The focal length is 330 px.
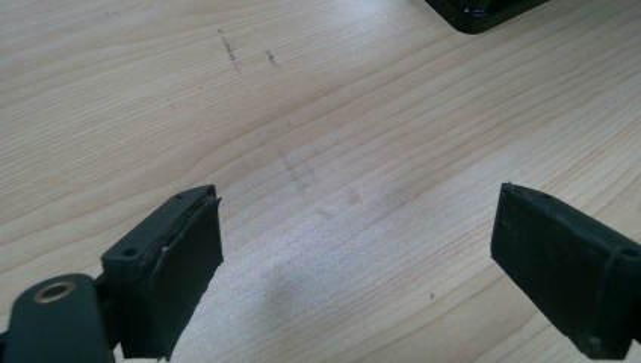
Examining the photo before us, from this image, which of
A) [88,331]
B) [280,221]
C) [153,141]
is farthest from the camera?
[153,141]

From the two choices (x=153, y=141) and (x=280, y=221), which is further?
(x=153, y=141)

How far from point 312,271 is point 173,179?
84 millimetres

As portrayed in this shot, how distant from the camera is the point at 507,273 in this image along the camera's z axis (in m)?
0.092

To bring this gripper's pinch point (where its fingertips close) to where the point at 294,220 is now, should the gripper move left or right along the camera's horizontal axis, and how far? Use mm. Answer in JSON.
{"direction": "left", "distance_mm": 22}

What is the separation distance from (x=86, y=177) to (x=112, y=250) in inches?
5.06

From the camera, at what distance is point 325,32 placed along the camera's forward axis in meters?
0.203

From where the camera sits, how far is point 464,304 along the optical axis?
0.444 feet

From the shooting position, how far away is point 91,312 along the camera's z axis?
0.183ft

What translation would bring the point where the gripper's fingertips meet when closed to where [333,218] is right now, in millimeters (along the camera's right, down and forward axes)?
(-4, 10, 39)

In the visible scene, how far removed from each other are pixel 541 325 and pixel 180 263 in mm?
139

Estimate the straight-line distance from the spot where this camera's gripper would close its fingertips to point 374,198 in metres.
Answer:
0.046

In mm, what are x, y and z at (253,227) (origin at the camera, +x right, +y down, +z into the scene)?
(-31, 21, 152)

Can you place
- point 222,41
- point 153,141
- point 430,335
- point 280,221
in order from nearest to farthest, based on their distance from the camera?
point 430,335 < point 280,221 < point 153,141 < point 222,41

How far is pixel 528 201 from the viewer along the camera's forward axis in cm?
8.2

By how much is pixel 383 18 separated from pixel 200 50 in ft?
0.380

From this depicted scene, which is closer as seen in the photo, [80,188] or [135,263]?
[135,263]

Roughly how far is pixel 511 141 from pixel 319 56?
0.115 m

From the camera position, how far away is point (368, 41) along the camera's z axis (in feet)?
0.652

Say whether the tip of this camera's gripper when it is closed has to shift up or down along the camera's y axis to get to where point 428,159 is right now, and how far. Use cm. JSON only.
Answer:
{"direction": "up", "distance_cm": 1.9}

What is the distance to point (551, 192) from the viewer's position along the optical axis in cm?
15.4

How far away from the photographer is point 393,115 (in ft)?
0.576

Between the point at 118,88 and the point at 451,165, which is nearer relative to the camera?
the point at 451,165

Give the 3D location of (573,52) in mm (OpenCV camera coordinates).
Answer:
(147, -76, 189)

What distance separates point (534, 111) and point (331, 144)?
0.360 feet

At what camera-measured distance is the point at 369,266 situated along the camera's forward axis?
14.3 centimetres

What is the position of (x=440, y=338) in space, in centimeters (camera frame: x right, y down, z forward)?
(4.8, 6.3, 13.1)
